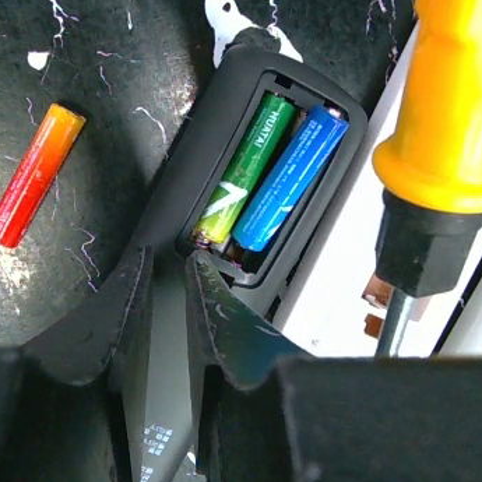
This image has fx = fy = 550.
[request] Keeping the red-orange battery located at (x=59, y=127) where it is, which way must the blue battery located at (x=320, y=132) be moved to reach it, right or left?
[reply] Left
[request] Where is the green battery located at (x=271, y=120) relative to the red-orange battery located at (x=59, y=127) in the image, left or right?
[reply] Right
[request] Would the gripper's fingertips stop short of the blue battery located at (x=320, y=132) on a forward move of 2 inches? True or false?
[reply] False
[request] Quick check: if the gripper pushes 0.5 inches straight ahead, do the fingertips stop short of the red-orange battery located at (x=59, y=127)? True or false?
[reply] True
